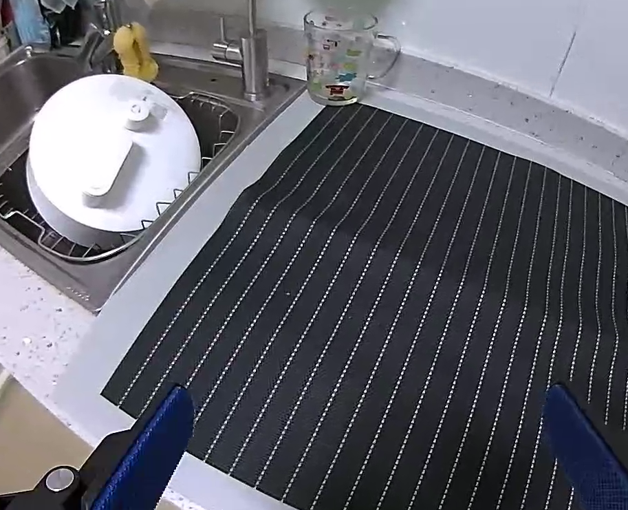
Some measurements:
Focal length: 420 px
The scene depth at the counter near [21, 301] is 34.0 centimeters.
From where the picture was taken, the striped mat near [432, 288] is about 34.9 centimeters away.
Point [608, 378] has a depth from the camera of 28.9 centimeters.
A string stretched from the striped mat near [432, 288] to the counter near [21, 301] would measure 39.0 centimeters.
